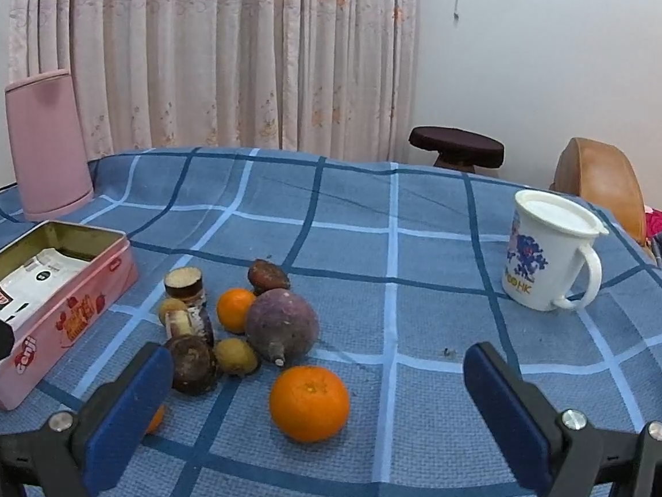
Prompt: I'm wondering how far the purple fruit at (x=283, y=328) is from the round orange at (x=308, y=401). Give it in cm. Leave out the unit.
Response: 5.5

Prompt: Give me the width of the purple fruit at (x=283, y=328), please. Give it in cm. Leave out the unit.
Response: 4.9

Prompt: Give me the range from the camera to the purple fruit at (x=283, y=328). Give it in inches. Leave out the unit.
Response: 8.6

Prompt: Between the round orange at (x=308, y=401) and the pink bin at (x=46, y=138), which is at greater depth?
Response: pink bin

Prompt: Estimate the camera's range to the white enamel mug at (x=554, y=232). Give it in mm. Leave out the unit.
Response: 254

